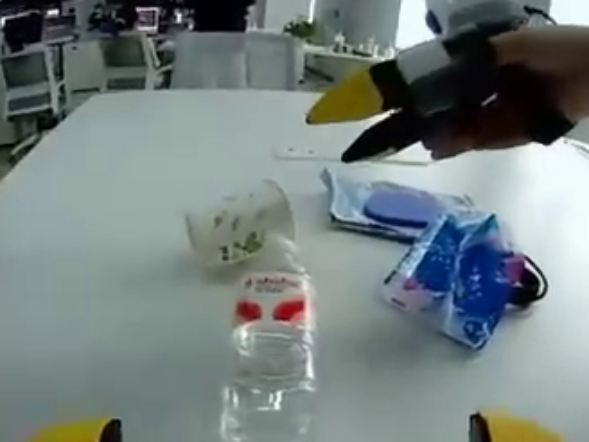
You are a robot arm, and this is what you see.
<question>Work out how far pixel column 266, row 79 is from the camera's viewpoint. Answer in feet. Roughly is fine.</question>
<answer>Around 4 feet.</answer>
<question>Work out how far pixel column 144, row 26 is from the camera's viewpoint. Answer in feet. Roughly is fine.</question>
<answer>Around 10 feet.</answer>
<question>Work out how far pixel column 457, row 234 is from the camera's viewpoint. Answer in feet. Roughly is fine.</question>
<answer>Around 1 foot.</answer>
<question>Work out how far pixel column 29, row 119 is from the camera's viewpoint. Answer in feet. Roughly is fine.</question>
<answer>Around 8 feet.</answer>
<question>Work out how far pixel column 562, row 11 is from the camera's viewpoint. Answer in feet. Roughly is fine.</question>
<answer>Around 7 feet.</answer>
